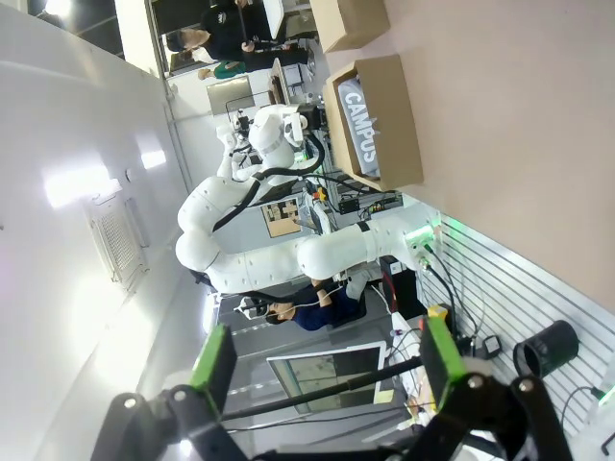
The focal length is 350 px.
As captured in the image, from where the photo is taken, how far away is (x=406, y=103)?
0.574 metres

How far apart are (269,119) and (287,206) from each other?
2.504 m

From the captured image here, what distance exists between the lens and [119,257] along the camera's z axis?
2.612m

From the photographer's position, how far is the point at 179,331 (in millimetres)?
3370

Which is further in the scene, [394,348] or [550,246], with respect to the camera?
[394,348]

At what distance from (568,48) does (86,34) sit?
547.7 centimetres

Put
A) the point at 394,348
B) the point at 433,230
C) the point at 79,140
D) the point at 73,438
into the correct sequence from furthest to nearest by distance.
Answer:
the point at 79,140
the point at 73,438
the point at 394,348
the point at 433,230

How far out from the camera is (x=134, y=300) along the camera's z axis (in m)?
2.694

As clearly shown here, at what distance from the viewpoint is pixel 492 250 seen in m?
0.669

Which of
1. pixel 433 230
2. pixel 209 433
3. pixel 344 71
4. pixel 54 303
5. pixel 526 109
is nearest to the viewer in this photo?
pixel 209 433

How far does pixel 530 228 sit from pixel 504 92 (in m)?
0.163

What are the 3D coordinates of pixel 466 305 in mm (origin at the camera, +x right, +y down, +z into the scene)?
(419, 182, 836)

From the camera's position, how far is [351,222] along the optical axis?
2620 millimetres

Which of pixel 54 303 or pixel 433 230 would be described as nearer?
pixel 433 230

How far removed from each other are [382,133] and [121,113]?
3575mm

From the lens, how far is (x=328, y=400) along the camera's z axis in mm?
1234

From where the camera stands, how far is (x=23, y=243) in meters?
1.443

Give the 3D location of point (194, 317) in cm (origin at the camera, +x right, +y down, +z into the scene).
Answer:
(-127.6, 90.6, 368.2)

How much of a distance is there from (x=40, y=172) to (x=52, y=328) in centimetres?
97.5

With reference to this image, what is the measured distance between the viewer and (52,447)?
1.164 metres

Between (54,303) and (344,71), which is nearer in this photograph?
(344,71)

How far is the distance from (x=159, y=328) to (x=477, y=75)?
343.7cm

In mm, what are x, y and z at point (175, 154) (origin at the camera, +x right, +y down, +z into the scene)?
(-2125, -1329, 5164)
